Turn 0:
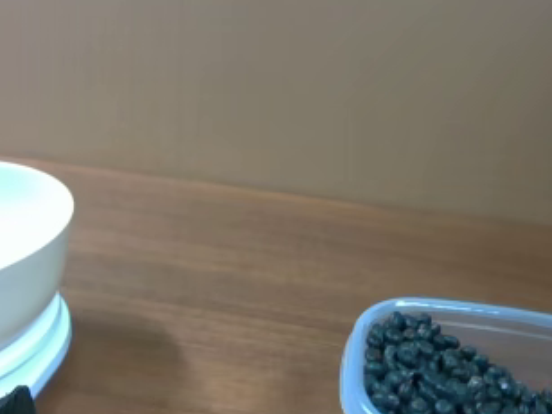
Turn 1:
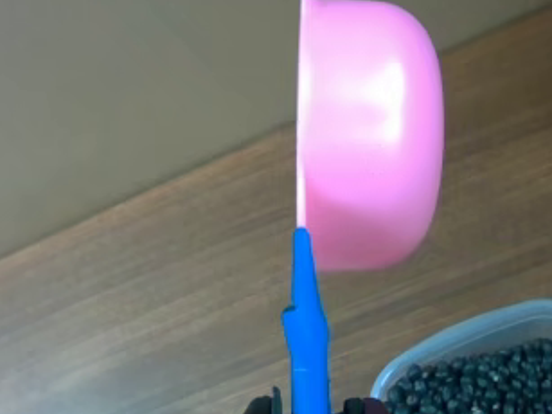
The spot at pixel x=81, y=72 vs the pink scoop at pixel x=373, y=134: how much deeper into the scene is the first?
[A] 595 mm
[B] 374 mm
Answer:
[B] 374 mm
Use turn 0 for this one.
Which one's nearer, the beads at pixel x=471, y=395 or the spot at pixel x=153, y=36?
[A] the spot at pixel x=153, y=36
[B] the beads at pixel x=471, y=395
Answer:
[B] the beads at pixel x=471, y=395
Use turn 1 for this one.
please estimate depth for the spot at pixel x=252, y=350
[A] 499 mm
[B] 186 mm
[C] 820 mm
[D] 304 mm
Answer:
[A] 499 mm
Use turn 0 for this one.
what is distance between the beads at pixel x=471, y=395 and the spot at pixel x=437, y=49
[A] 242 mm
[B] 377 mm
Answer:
[B] 377 mm
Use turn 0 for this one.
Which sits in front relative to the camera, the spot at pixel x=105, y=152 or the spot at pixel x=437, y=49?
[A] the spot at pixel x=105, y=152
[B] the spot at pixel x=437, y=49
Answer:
[B] the spot at pixel x=437, y=49
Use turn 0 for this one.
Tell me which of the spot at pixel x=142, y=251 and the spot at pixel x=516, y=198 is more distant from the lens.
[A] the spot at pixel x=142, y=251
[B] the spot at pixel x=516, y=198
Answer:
[B] the spot at pixel x=516, y=198
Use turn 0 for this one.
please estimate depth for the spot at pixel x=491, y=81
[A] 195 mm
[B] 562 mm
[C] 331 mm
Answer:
[B] 562 mm
